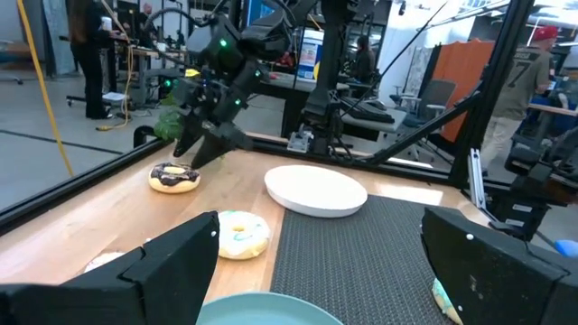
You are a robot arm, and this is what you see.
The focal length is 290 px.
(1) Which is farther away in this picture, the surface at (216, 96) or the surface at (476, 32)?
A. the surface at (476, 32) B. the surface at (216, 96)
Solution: A
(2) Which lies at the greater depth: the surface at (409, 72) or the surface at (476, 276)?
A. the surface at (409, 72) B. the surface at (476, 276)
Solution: A
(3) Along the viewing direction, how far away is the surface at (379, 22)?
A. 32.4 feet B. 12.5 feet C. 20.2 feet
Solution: B
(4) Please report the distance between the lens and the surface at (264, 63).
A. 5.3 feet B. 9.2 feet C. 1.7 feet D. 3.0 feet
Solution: C
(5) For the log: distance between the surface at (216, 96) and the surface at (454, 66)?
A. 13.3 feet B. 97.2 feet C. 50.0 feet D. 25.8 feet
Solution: A
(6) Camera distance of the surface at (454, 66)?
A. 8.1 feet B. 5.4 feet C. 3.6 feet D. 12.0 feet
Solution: D
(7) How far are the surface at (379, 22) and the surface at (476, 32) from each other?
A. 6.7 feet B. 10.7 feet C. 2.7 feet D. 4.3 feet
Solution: D
